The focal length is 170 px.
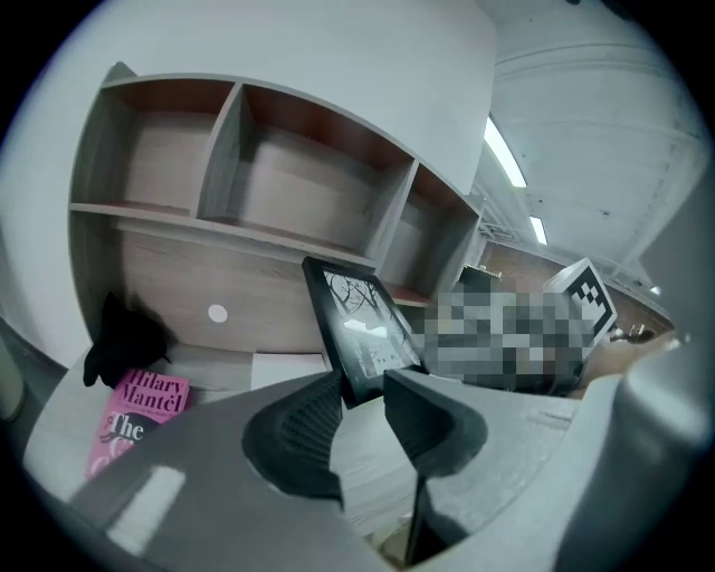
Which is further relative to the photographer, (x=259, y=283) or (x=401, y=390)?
(x=259, y=283)

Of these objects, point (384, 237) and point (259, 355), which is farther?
point (259, 355)

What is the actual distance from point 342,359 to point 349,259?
19.9cm

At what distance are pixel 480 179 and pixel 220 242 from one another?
11.303ft

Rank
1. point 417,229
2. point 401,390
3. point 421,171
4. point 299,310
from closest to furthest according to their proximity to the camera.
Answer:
point 401,390, point 421,171, point 299,310, point 417,229

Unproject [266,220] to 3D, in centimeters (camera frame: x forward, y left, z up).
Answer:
(30.9, 19.4, 14.1)

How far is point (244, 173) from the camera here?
0.832 feet

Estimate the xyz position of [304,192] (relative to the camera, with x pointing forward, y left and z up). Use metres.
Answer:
(0.318, 0.117, 0.203)

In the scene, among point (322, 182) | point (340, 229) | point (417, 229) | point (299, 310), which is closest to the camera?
point (322, 182)

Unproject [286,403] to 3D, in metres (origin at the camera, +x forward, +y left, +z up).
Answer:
(0.056, 0.029, -0.046)

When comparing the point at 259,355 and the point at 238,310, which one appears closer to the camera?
the point at 238,310

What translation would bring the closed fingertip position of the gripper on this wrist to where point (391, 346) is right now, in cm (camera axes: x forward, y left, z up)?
(2.2, -1.8, 0.5)

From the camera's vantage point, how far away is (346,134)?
0.769 ft

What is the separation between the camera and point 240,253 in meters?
0.309

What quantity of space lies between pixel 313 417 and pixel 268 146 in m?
0.420

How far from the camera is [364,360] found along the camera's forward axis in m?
0.115

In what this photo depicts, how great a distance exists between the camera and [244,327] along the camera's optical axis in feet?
1.227

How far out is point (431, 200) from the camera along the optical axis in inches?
16.52

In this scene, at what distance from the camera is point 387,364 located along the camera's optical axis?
0.398 ft

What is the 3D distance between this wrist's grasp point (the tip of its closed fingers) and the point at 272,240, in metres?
0.213

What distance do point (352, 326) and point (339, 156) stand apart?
1.215 feet

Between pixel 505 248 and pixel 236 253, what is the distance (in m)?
5.736

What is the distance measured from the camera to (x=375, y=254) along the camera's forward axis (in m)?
0.322

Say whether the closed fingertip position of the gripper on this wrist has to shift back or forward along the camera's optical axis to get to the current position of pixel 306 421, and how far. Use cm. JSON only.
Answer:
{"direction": "back", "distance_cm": 4.9}

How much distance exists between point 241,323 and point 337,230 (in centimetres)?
33.2

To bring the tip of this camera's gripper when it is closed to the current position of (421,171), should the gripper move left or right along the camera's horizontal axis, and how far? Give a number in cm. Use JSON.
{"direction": "right", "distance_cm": 11.6}

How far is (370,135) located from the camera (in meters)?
0.222
